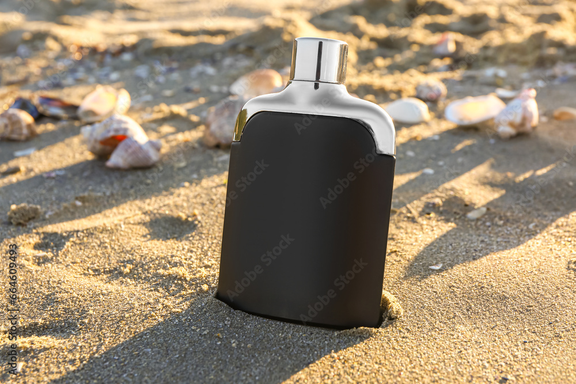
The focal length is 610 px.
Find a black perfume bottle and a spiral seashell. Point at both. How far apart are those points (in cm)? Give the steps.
Black perfume bottle: pixel (309, 198), depth ≈ 27.7 cm
Spiral seashell: pixel (112, 134), depth ≈ 51.5 cm
Offset in the image plane ≈ 16.7 cm
Depth offset = 51.5 − 27.7 = 23.8 cm
Total distance = √(offset in the image plane² + depth offset²) = √(16.7² + 23.8²) = 29.1 cm
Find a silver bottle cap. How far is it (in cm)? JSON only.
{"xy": [319, 60], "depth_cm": 27.2}
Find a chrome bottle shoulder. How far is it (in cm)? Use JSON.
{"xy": [324, 107], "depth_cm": 27.1}
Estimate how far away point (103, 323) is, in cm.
29.5
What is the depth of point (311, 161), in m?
0.28
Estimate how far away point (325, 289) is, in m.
0.28
